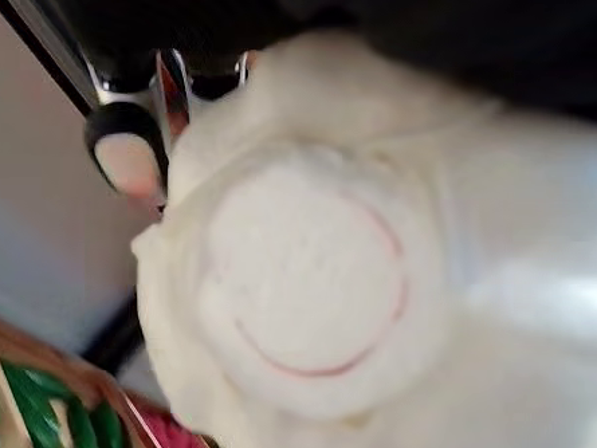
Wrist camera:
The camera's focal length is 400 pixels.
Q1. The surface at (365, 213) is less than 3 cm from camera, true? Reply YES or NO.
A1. NO.

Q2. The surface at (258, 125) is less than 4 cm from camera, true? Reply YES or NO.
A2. NO.

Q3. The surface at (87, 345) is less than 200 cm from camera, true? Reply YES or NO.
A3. YES.

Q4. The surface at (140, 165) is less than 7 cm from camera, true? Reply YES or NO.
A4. NO.

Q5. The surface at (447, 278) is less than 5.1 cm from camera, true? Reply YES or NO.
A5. NO.

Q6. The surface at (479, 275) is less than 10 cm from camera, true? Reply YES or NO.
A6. YES.

